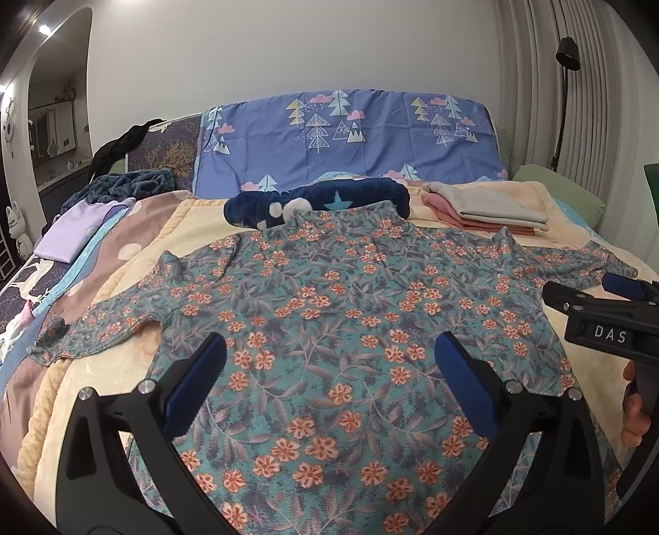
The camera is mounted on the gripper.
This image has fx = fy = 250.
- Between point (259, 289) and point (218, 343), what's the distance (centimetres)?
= 20.3
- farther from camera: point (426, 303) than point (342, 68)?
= No
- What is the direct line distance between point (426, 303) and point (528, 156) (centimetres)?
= 156.8
